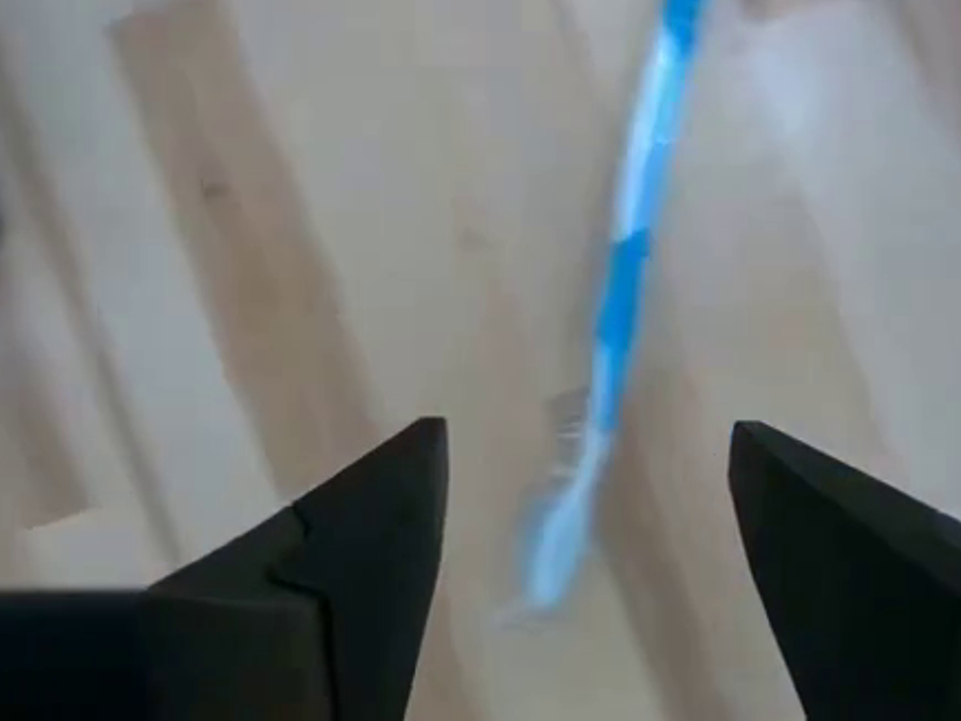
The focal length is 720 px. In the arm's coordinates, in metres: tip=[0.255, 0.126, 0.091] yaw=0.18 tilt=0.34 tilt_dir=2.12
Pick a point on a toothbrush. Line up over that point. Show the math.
Toothbrush: pixel (621, 304)
Going straight down, the gripper lands at: (602, 375)
Error right in the picture ≈ 0.005 m
Error up in the picture ≈ 0.020 m
Picture right, in the arm's axes = (cos(yaw), sin(yaw)) = (cos(0.18), sin(0.18)) = (0.984, 0.179)
Picture up, in the arm's axes = (-sin(yaw), cos(yaw)) = (-0.179, 0.984)
Move = error right × picture right + error up × picture up = 0.005 × (0.984, 0.179) + 0.020 × (-0.179, 0.984) = (0.001, 0.021) m
Target = tip + move = (0.255, 0.126) + (0.001, 0.021) = (0.256, 0.147) m
Distance to move = √(0.001² + 0.021²) = 0.021 m
Lined up to begin with (within 0.02 m)? 0.021 ≥ 0.02, so no
